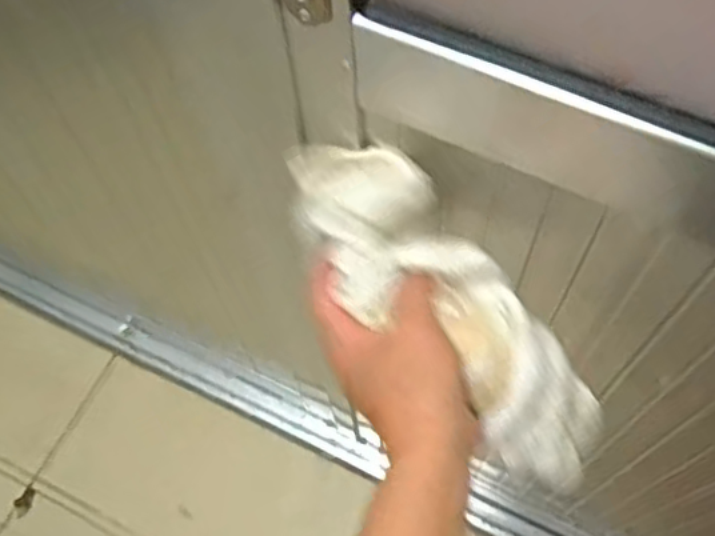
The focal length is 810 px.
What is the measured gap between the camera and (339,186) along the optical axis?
1.383 ft

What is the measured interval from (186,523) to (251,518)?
91mm

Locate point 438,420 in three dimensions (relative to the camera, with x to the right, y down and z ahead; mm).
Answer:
(37, 70, 372)

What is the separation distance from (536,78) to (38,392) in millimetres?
1100

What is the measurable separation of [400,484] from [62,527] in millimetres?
944

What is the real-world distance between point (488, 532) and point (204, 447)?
421mm

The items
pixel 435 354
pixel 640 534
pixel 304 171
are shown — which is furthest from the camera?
pixel 640 534

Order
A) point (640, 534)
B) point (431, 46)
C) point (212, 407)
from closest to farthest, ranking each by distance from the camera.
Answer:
1. point (431, 46)
2. point (640, 534)
3. point (212, 407)

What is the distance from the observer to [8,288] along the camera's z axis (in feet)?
4.251

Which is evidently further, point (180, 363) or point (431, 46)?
point (180, 363)

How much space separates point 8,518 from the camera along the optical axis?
1160 millimetres

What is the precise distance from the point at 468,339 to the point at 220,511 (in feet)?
2.777

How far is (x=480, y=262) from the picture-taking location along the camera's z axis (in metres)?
0.421

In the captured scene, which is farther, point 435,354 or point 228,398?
point 228,398

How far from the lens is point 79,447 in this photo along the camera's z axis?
3.963ft

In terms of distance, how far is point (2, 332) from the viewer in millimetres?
1273

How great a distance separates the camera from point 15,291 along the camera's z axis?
4.254ft

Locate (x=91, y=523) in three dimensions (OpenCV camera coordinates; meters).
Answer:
(-0.376, 0.361, 1.158)

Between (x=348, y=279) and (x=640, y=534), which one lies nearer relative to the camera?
(x=348, y=279)

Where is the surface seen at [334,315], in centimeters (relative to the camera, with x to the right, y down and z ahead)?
(-1.2, 2.4, 41.2)

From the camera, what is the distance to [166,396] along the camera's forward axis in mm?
1208

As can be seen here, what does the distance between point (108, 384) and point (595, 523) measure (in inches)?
28.95

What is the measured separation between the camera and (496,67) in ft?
1.119
